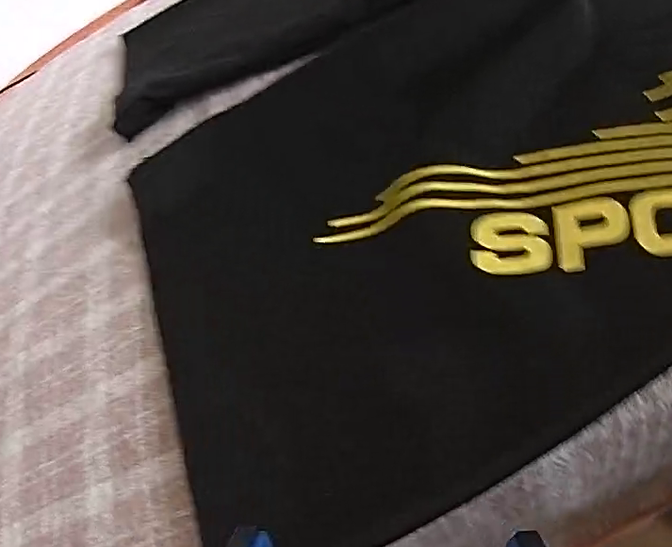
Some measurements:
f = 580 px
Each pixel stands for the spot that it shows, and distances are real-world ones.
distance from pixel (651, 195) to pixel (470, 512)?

10.7 cm.

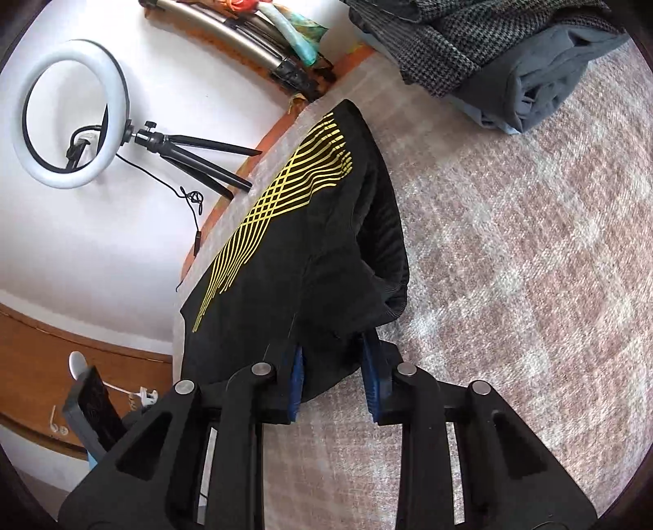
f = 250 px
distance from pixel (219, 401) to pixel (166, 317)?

123.1 cm.

